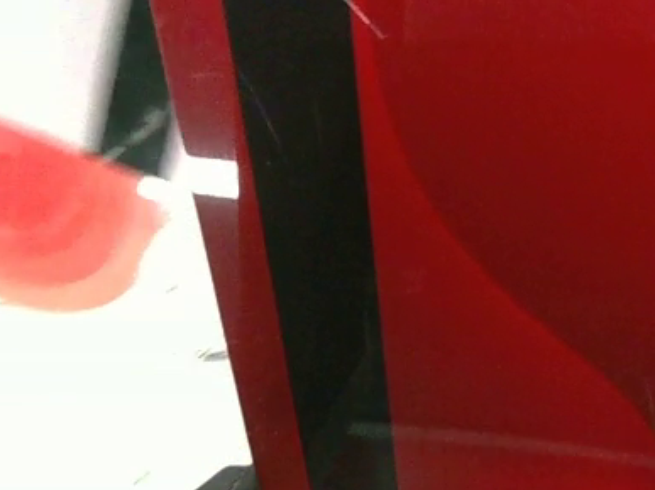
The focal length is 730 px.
Input: Tell me which of the point at x=171, y=296 and the point at x=146, y=26 sits nearer to the lens.
Output: The point at x=146, y=26
Input: Estimate how far from the lens the point at x=549, y=375 is. In cm, please.
Output: Around 7.5 cm
Input: Distance, the point at x=41, y=195 to the point at x=549, y=375, in cm?
Output: Around 9.6 cm
Input: camera to the point at x=41, y=195 distance pls
In cm, please.
Output: Around 13.5 cm
Input: Looking at this photo, what's the depth of the point at x=302, y=51, in cm?
Output: Around 6.3 cm
